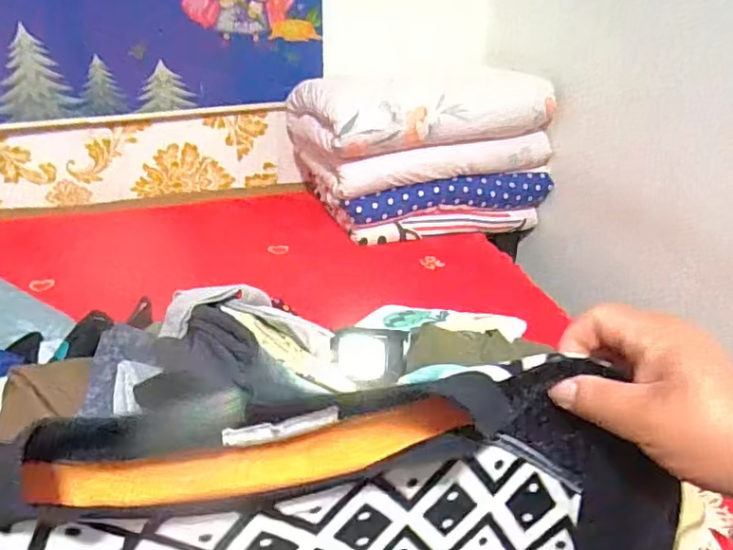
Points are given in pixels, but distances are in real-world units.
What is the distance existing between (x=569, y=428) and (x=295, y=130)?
1.708m

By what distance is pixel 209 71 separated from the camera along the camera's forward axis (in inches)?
71.30

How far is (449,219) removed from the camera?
1.755 m

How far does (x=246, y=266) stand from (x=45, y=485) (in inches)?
53.77

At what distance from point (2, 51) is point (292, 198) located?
0.887 meters

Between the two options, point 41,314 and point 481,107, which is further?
point 481,107

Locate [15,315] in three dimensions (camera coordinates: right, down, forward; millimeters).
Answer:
(-723, 83, 1239)

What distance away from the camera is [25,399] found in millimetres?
862

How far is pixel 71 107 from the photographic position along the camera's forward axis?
1718 mm

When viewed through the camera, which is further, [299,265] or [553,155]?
[553,155]

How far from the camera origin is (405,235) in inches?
68.54

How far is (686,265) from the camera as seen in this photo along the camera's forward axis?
1.542m

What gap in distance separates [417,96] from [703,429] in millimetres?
1434

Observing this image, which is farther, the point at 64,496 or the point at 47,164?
the point at 47,164

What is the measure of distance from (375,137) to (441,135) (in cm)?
18.6

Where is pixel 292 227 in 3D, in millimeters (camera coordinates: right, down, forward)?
(-222, -145, 1800)

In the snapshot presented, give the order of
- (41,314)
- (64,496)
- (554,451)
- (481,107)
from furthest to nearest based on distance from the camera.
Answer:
(481,107)
(41,314)
(554,451)
(64,496)

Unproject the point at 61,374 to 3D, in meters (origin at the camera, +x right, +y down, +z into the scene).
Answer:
(-0.482, 0.156, 0.949)

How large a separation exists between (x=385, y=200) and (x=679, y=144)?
2.539 ft

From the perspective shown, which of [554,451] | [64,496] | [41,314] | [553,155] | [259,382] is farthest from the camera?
[553,155]

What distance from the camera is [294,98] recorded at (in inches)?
71.61

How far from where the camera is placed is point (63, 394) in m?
0.897

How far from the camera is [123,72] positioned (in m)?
1.734
